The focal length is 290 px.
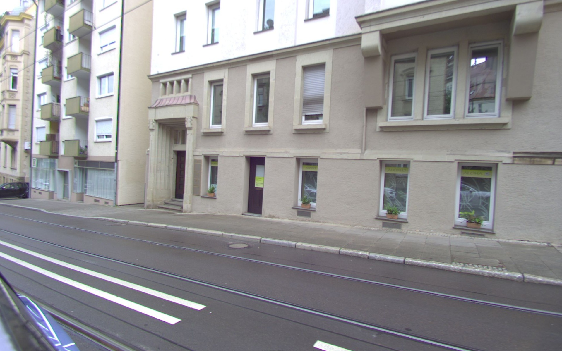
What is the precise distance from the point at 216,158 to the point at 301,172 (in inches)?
162

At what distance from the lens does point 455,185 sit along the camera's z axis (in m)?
7.71

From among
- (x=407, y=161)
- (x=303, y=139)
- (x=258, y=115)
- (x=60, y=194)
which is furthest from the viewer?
(x=60, y=194)

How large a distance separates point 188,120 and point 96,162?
29.3ft

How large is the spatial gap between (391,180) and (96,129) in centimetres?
1762

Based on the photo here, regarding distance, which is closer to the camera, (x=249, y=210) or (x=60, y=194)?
(x=249, y=210)

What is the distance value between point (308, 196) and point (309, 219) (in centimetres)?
94

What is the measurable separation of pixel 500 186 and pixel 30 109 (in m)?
35.3

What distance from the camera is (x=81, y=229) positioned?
30.3ft

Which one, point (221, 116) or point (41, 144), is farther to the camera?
point (41, 144)

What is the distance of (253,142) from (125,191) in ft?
32.2

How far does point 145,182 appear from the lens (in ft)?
58.2

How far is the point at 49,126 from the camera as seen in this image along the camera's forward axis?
22.6 meters

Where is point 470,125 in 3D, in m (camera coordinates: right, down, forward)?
(5.03, -1.24, 7.58)

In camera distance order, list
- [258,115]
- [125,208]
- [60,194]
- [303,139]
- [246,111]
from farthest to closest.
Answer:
[60,194], [125,208], [258,115], [246,111], [303,139]

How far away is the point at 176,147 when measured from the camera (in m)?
14.4

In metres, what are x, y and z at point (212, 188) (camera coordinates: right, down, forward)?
(-2.68, 0.56, 12.29)

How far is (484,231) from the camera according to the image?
7.34 m

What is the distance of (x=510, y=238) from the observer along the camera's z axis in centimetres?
704

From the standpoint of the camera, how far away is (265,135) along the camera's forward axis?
10980 mm

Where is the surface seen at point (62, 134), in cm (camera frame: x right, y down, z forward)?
(-1541, -281, 2101)

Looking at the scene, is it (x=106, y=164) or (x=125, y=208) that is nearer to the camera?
(x=125, y=208)

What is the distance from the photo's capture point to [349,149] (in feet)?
30.3
